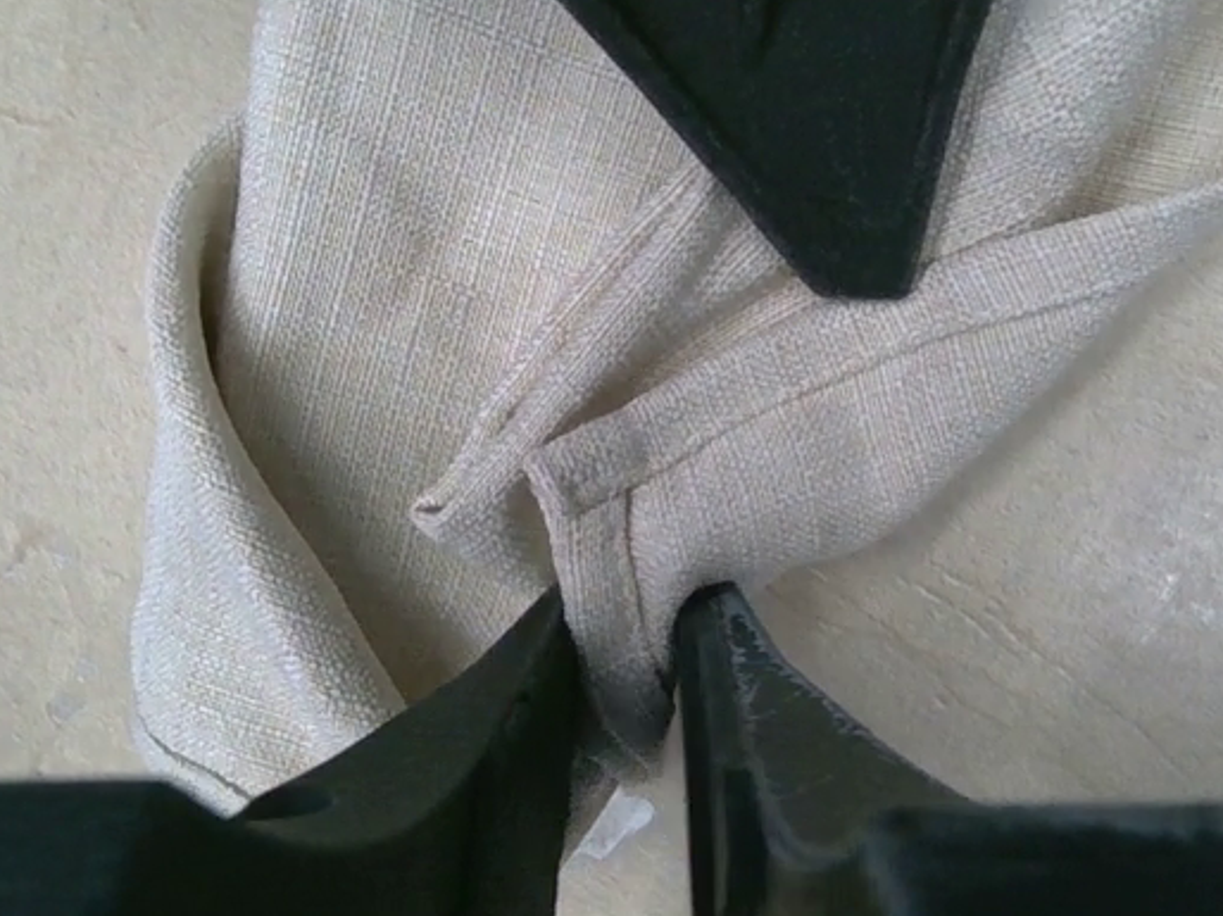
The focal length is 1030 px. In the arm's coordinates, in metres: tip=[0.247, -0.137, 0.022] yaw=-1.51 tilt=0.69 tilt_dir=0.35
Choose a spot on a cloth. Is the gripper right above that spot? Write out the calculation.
Cloth: at (510, 381)
Where the gripper would land: (644, 599)
Offset right in the image ≈ -0.019 m
Offset up in the image ≈ 0.031 m
Image right, in the arm's axes = (cos(yaw), sin(yaw)) = (cos(-1.51), sin(-1.51)) = (0.061, -0.998)
Image up, in the arm's axes = (-sin(yaw), cos(yaw)) = (0.998, 0.061)
Move = offset right × image right + offset up × image up = -0.019 × (0.061, -0.998) + 0.031 × (0.998, 0.061) = (0.030, 0.021) m
New position = tip + move = (0.247, -0.137) + (0.030, 0.021) = (0.277, -0.116) m
Length of the move = √(0.030² + 0.021²) = 0.037 m
Lined up (within 0.02 m)? 0.037 ≥ 0.02, so no
